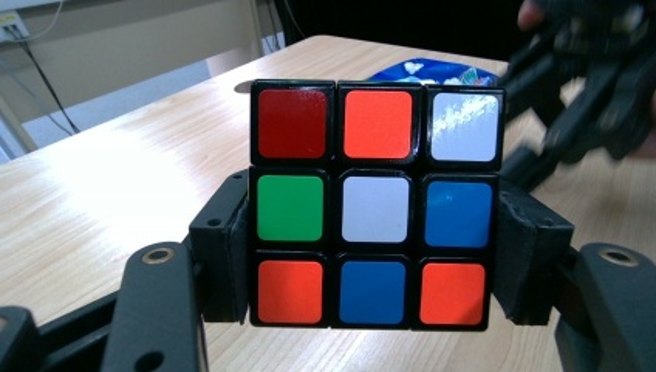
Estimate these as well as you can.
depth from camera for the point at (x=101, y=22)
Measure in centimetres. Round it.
I'd say 128 centimetres.
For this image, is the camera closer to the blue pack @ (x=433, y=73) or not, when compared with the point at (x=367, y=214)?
No.
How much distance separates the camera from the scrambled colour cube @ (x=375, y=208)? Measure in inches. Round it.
Maybe 3 inches.
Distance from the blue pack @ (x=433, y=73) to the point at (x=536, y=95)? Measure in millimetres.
~155 millimetres
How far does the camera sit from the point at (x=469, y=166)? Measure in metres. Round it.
It's about 0.08 metres away.
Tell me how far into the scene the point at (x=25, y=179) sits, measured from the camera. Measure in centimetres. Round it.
Maybe 33 centimetres.
